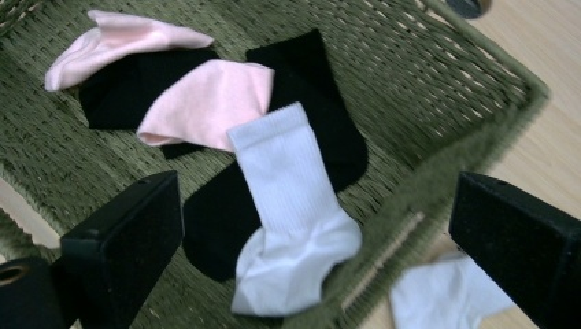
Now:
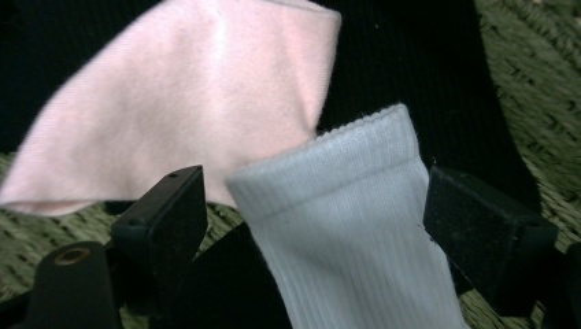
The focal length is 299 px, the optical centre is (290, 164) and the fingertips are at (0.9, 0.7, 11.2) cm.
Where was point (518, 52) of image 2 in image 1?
[352, 86]
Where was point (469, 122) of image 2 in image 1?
[331, 113]
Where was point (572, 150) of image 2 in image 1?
[379, 126]
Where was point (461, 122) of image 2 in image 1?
[328, 113]
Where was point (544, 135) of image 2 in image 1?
[366, 119]
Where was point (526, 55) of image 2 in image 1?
[355, 87]
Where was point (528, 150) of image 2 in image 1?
[360, 125]
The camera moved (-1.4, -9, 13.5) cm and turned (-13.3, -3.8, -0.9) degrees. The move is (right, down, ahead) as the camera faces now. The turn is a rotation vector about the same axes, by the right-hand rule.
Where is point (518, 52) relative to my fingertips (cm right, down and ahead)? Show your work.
In image 1: (352, 86)
Lens distortion: small
With the camera's turn undone = (352, 86) rotated by (13.3, 3.8, 0.9) degrees = (382, 5)
Parallax in x = 382 - 518 = -136 px
Pixels from centre = 382 - 290 = 92 px
Depth = (focal length * move right - pixels from centre * move ahead) / parallax = (299 * (-1.4) - 92 * 13.5) / (-136) = (-418.6 - 1242) / (-136) = -1660.6 / (-136) = 12.2 cm
Right of the camera = (x - centre x) * depth / focal length = (518 - 290) * 12.2 / 299 = 9.3 cm
Down from the camera = (y - centre y) * depth / focal length = (52 - 164) * 12.2 / 299 = -4.6 cm
Offset = (right, down, depth) - fingertips = (9.3, -4.6, 12.2) - (0.9, 0.7, 11.2) = (8.4, -5.3, 1.0) cm
Would closing now pinch that exact spot? no
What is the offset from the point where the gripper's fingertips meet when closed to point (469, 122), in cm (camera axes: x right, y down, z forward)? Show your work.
In image 1: (331, 113)
Lens distortion: small
With the camera's turn undone = (331, 113) rotated by (13.3, 3.8, 0.9) degrees = (357, 37)
Parallax in x = 357 - 469 = -112 px
Pixels from centre = 357 - 290 = 67 px
Depth = (focal length * move right - pixels from centre * move ahead) / parallax = (299 * (-1.4) - 67 * 13.5) / (-112) = (-418.6 - 904.5) / (-112) = -1323.1 / (-112) = 11.8 cm
Right of the camera = (x - centre x) * depth / focal length = (469 - 290) * 11.8 / 299 = 7.1 cm
Down from the camera = (y - centre y) * depth / focal length = (122 - 164) * 11.8 / 299 = -1.7 cm
Offset = (right, down, depth) - fingertips = (7.1, -1.7, 11.8) - (0.9, 0.7, 11.2) = (6.2, -2.4, 0.6) cm
Would closing now pinch that exact spot? no
